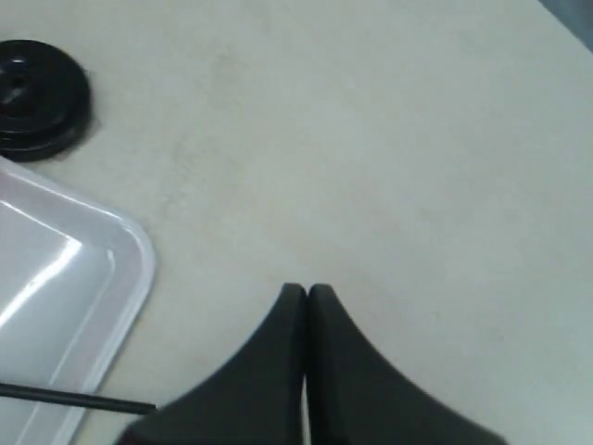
does the spot at (586, 172) exceed 21 cm in distance from the camera
Answer: yep
Is the distance from the camera to the spot at (558, 64) greater than the distance to the spot at (124, 218)?
Answer: yep
Tell me which of the spot at (93, 397) and the spot at (168, 253) is more distant from the lens. Answer in a sentence.
Answer: Between the spot at (93, 397) and the spot at (168, 253), the greater distance from the camera belongs to the spot at (168, 253).
distance from the spot at (93, 397) to the spot at (558, 64)? Answer in a sentence.
Answer: As the crow flies, the spot at (93, 397) to the spot at (558, 64) is 43.5 cm.
How far from the camera would you say the spot at (548, 70) is? Answer in a sentence.
Answer: From the lens, the spot at (548, 70) is about 40.0 cm away.
The spot at (286, 377) is less than 16 cm from camera, true?
Answer: yep
